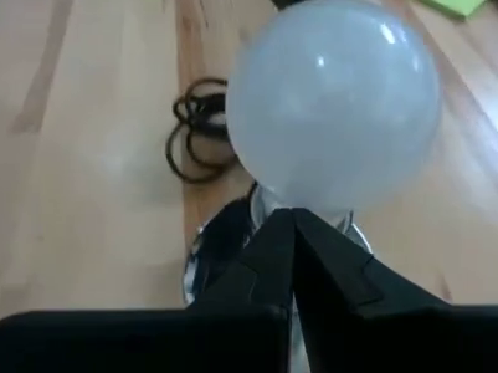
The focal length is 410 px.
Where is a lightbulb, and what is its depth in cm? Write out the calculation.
Location: (334, 95)
Endpoints: (263, 185), (405, 26)
Apparent size = sqrt((405 - 263)**2 + (185 - 26)**2) = 213 px
Actual size ~ 6.2 cm
Distance = focal length * actual size / apparent size = 410 * 6.2 / 213 = 11.9 cm
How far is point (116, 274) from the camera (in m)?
0.211
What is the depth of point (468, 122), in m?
0.299
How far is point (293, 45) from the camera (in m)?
0.114
